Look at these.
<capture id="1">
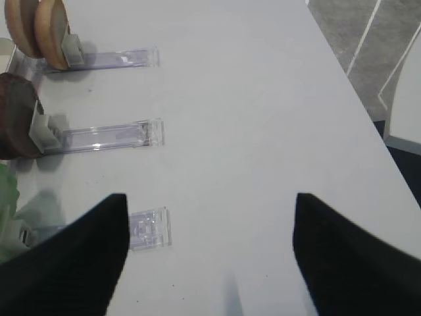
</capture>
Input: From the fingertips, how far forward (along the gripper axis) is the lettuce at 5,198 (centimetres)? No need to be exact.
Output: about 15 cm
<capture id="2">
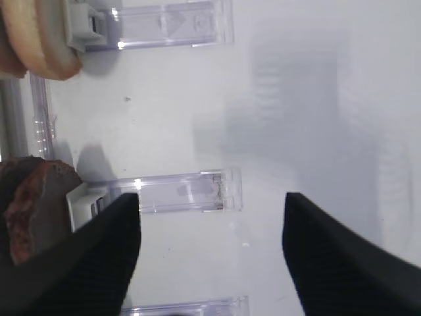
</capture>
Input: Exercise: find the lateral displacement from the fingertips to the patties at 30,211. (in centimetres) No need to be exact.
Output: 12 cm to the left
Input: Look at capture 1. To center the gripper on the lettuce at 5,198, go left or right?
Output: left
